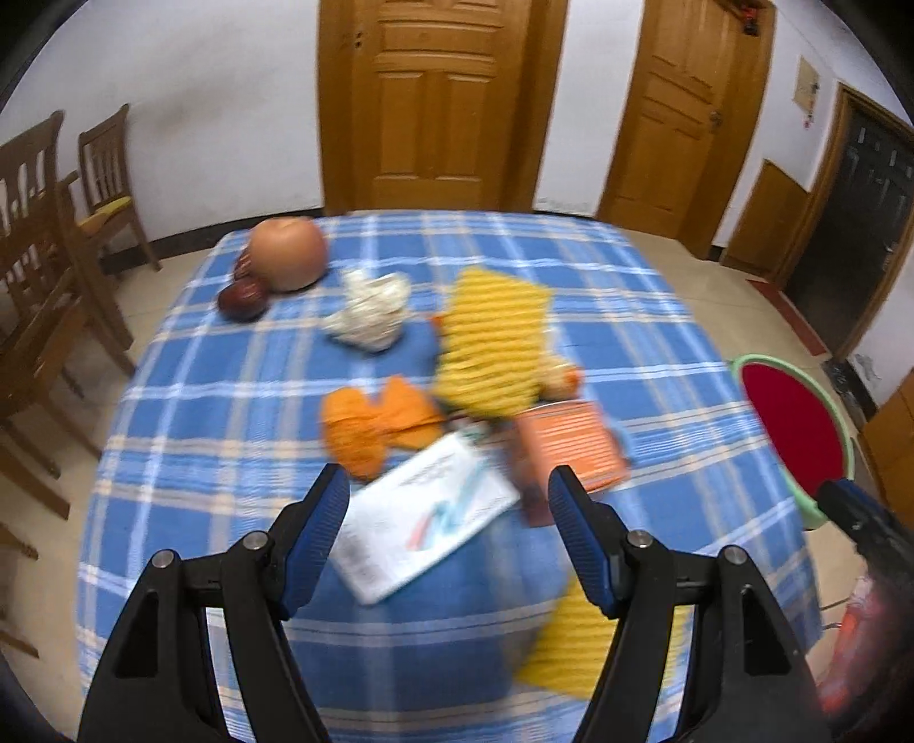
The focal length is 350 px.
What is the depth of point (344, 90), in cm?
109.5
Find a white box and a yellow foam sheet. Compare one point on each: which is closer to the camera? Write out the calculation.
White box: pixel (423, 515), depth ~ 14.9 cm
Yellow foam sheet: pixel (492, 343), depth ~ 18.5 cm
Comparison: 14.9 < 18.5
Answer: white box
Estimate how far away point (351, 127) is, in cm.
128.0
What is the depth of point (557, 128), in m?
1.195
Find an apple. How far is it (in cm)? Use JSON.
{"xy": [289, 252], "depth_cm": 24.9}
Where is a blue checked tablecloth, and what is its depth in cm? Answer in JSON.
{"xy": [229, 366], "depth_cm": 22.4}
